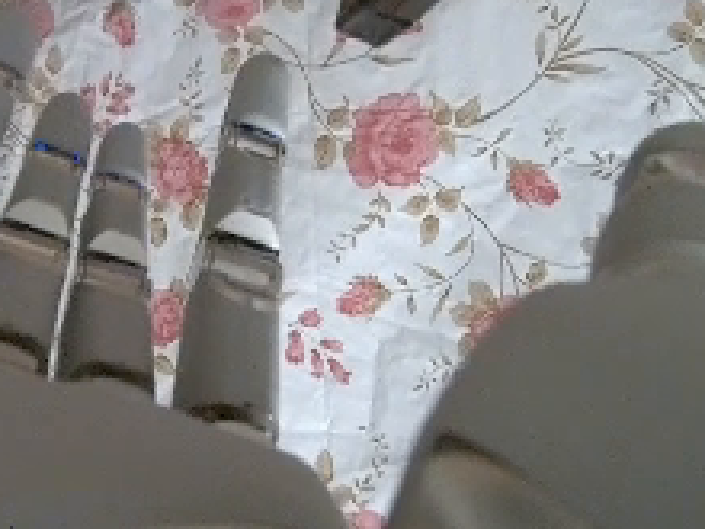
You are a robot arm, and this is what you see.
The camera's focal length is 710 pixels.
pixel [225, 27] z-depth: 65.7 cm
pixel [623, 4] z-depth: 66.8 cm
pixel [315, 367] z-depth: 64.8 cm
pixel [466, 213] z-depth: 65.8 cm
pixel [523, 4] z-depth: 66.5 cm
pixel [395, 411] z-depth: 65.0 cm
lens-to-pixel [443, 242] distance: 65.7 cm
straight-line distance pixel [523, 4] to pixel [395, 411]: 34.6 cm
